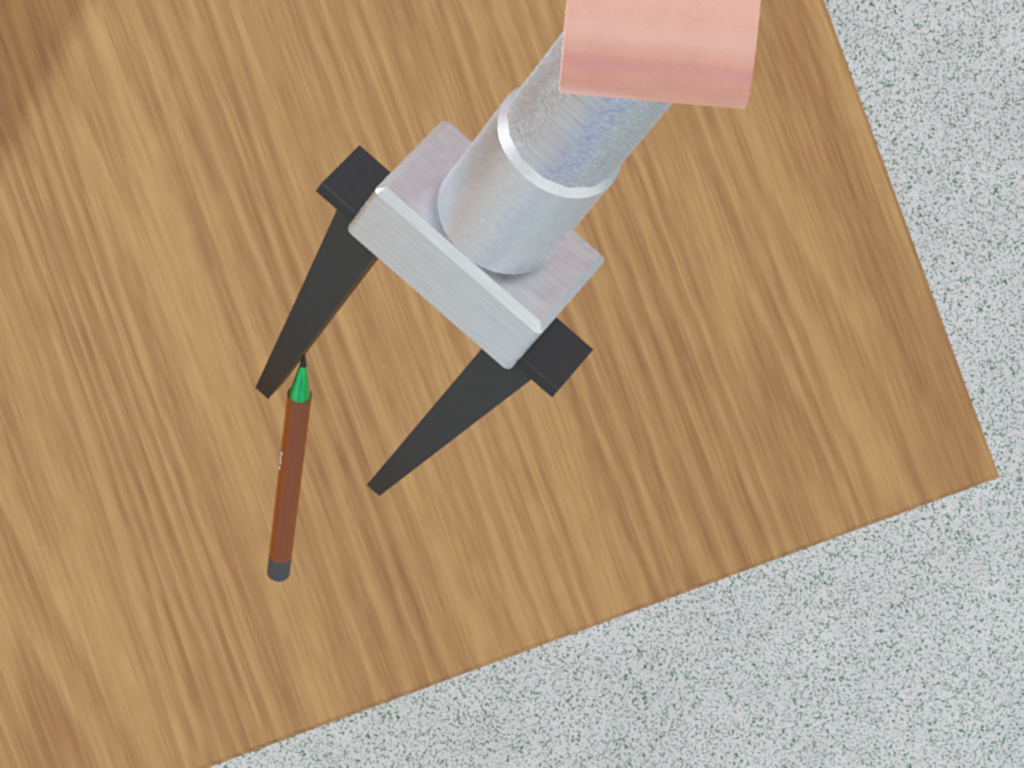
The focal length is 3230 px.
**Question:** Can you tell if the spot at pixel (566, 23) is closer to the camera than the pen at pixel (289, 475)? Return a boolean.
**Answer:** true

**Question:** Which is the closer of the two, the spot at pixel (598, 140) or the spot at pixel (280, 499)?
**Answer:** the spot at pixel (598, 140)

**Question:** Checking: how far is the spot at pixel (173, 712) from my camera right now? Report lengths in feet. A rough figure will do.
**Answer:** 4 feet

